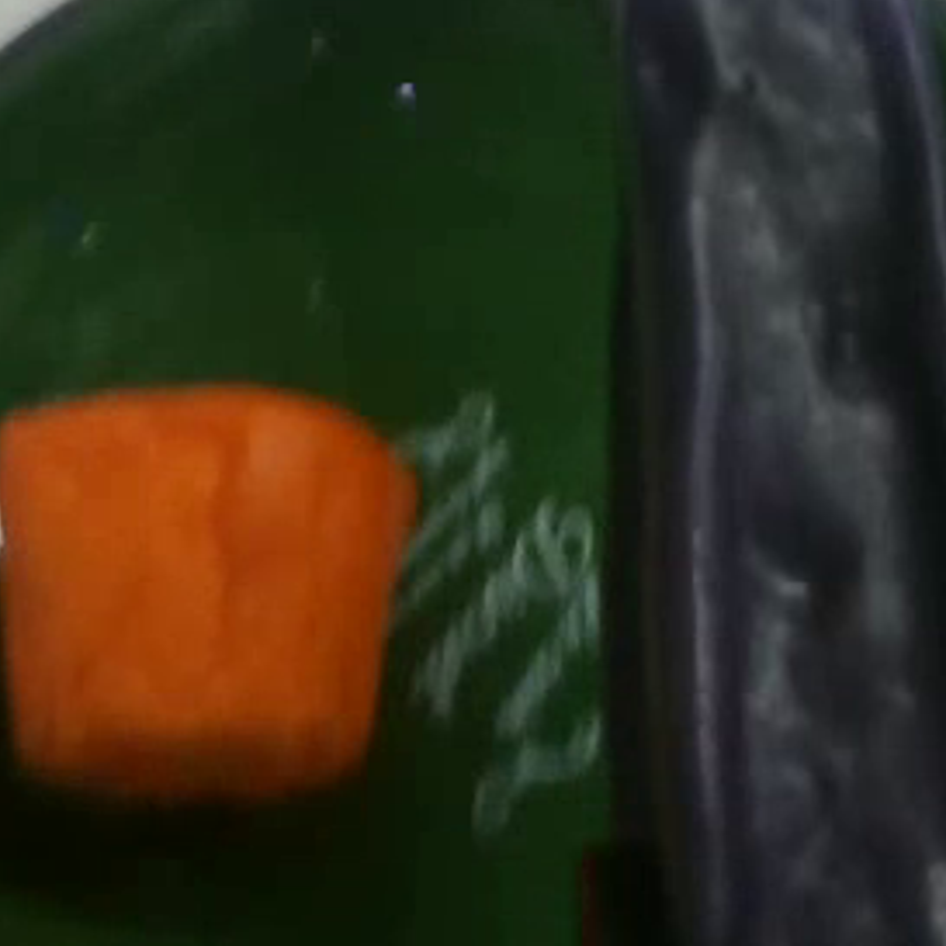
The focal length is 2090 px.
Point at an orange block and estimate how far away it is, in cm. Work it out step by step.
Location: (199, 590)
Edges: (204, 386), (204, 802)
Apparent size = 802 - 386 = 416 px
Actual size ≈ 6.0 cm
Depth = focal length · actual size / apparent size = 2090 · 6.0 / 416 = 30.1 cm
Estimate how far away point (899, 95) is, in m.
0.167
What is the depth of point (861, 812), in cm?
15.0
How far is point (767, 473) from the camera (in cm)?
15.7
